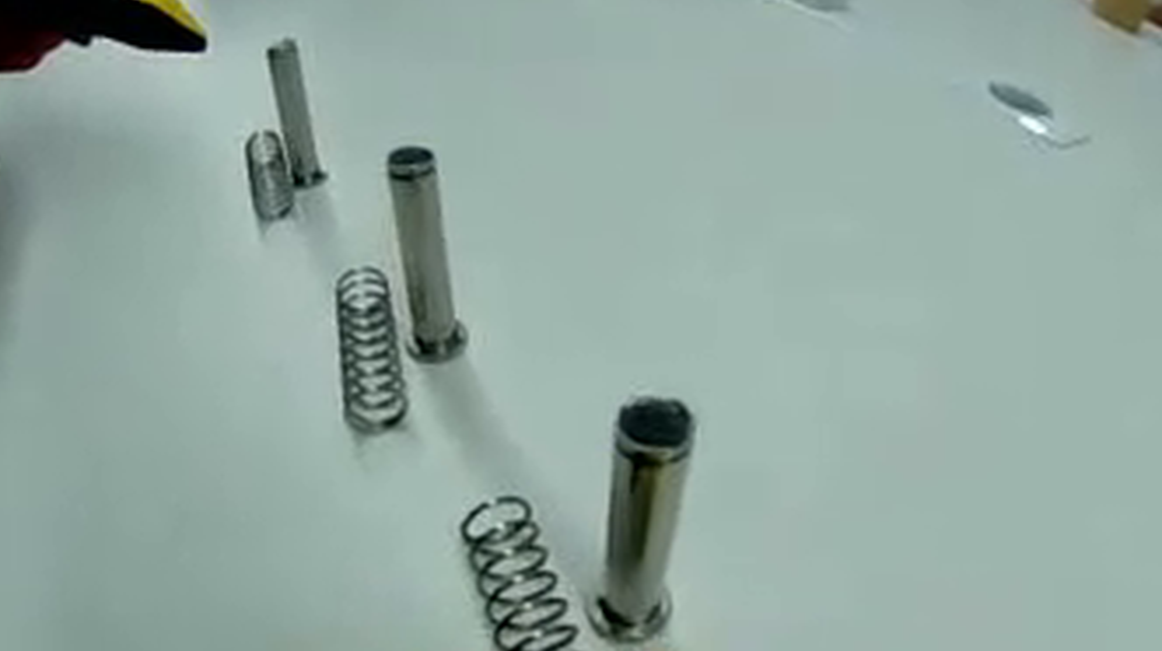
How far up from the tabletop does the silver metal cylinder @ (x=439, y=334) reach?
I'd say 5.8 centimeters.
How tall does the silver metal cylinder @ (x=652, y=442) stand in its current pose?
It's 5.9 centimeters tall.
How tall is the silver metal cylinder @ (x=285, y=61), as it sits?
I'd say 5.3 centimeters.
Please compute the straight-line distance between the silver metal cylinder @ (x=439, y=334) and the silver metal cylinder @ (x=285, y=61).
My estimate is 12.4 centimeters.
